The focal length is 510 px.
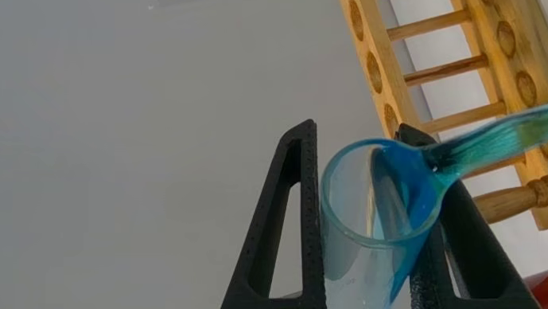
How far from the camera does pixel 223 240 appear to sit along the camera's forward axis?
446 millimetres

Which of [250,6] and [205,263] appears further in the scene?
[250,6]

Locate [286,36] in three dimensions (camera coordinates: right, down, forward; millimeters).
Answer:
(13, -110, 480)

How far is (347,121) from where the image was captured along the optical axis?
1.519ft

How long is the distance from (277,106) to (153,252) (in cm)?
16.6

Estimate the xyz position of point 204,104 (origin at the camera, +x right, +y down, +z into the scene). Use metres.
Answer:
(-0.061, -0.045, 0.470)

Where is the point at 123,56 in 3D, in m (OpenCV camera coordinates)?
(-0.137, -0.089, 0.482)

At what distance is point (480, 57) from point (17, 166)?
391 mm

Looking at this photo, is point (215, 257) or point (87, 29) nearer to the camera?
point (215, 257)

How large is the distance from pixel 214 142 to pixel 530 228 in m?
0.267

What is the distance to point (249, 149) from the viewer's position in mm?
460

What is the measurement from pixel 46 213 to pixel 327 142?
251mm

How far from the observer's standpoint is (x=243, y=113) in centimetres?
46.7

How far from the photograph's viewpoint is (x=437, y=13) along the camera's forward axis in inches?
14.93

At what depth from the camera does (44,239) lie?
45.2cm

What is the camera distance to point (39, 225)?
0.454 metres

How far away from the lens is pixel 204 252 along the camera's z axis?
445mm

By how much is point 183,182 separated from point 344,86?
0.169m

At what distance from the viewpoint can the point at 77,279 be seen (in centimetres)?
44.4

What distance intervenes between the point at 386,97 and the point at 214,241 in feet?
0.800
